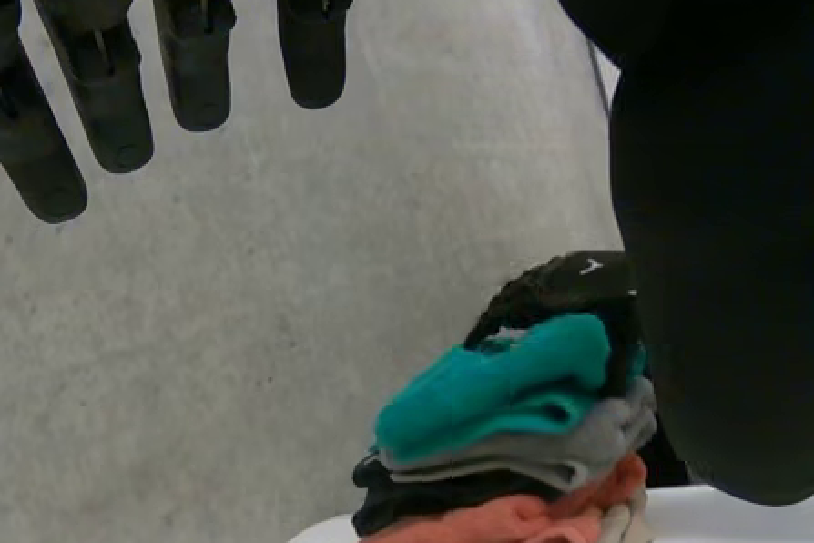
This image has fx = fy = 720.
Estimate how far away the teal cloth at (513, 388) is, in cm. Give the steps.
Real size ≈ 20.2 cm
Edge pixels: (376, 429), (607, 360)
Size in the image = √((607 - 376)² + (429 - 360)²) = 241 px
Depth = focal length × real size / size in the image = 720 × 20.2 / 241 = 60.3 cm
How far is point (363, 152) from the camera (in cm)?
126.7
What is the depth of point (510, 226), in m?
1.72
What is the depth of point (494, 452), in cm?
57.5
